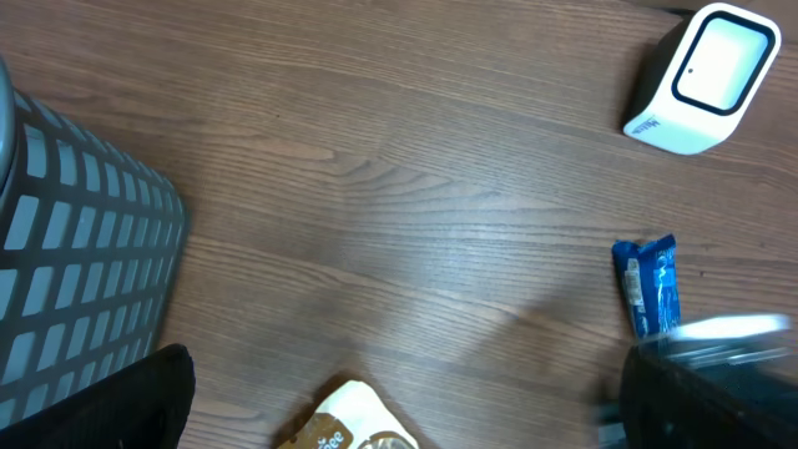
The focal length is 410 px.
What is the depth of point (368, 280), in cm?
43.5
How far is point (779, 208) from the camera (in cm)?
46.2
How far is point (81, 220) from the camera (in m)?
0.23
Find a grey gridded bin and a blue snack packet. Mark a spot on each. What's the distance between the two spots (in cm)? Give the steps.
Grey gridded bin: pixel (92, 211), depth ~ 24.2 cm
Blue snack packet: pixel (644, 262), depth ~ 41.9 cm
Gap in the image plane ~ 44.2 cm
Depth gap = 41.9 - 24.2 = 17.7 cm
Total distance = sqrt(gap in the image plane**2 + depth gap**2) = sqrt(44.2**2 + 17.7**2) = 47.6 cm
